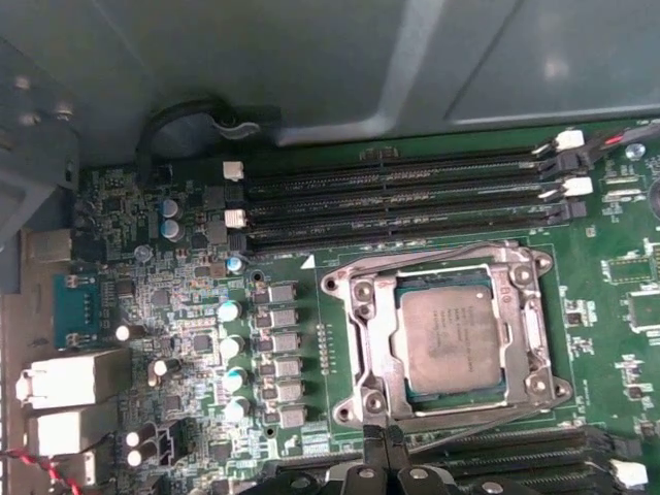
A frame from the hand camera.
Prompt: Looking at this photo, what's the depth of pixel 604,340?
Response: Around 178 mm.

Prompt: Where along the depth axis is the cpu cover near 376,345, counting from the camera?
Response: Looks like 171 mm.

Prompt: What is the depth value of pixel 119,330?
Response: 165 mm from the camera.

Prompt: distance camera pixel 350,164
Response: Maybe 183 mm.

